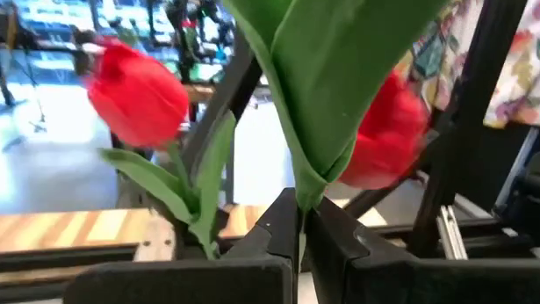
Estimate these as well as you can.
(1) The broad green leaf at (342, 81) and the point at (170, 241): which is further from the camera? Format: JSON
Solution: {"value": "point at (170, 241)"}
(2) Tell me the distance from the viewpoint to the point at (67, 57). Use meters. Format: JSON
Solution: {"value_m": 3.339}
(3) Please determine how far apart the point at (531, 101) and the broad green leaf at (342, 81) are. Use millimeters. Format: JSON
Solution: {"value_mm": 2352}
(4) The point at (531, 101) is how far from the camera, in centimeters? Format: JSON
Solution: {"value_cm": 173.9}
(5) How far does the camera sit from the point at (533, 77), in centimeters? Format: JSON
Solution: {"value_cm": 169.3}
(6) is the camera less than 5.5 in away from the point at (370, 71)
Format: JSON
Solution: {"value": true}
